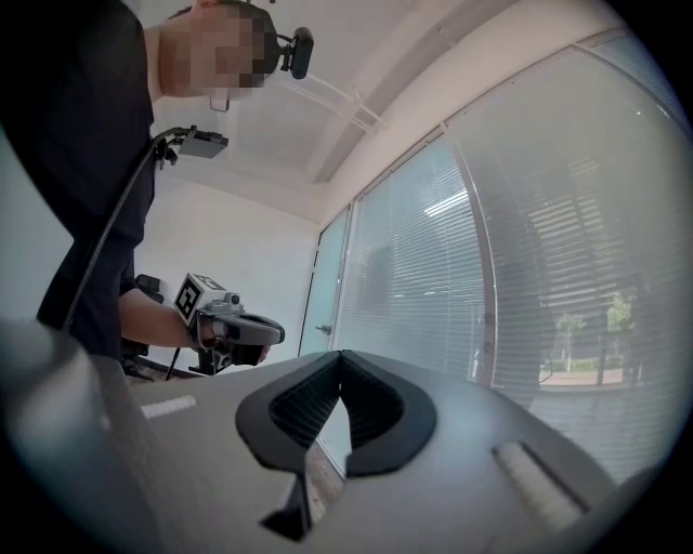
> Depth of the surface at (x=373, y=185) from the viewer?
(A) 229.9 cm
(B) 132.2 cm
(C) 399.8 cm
(B)
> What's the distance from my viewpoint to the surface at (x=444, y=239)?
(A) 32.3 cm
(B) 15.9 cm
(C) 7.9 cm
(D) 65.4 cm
(D)
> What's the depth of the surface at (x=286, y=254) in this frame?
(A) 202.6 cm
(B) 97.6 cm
(A)
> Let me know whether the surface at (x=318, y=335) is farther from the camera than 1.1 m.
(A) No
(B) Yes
(B)
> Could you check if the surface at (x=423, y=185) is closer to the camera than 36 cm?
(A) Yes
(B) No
(B)
